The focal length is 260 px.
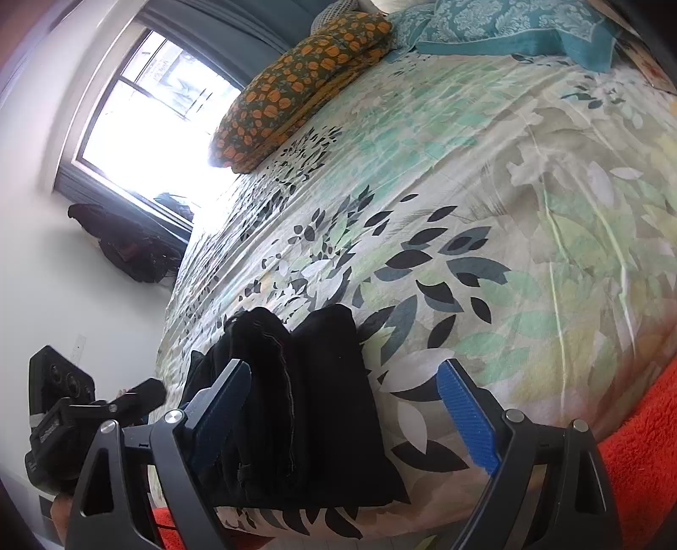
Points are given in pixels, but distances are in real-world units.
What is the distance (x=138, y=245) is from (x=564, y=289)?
2851 millimetres

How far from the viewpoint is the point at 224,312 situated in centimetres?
48.4

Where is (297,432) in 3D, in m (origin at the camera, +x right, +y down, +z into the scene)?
(-0.031, 0.098, 0.161)

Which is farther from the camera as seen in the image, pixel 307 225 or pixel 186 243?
pixel 186 243

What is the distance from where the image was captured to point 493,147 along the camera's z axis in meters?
0.21

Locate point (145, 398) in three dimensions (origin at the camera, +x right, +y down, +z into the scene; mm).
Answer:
(-121, 66, 117)

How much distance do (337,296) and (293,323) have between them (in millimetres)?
68

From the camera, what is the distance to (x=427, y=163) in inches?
11.04

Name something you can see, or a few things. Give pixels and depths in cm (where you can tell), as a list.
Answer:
- pants (305, 401): 17.8 cm
- window (160, 110)

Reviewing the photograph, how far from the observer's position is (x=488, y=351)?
0.489 ft

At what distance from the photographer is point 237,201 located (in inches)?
35.67

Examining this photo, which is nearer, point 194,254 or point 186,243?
point 194,254

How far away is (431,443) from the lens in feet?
0.47

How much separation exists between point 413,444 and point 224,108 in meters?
2.95

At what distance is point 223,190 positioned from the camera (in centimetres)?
132.3

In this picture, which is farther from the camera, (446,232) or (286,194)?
(286,194)

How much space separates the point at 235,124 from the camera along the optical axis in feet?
2.62

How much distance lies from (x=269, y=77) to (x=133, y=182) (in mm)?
2884
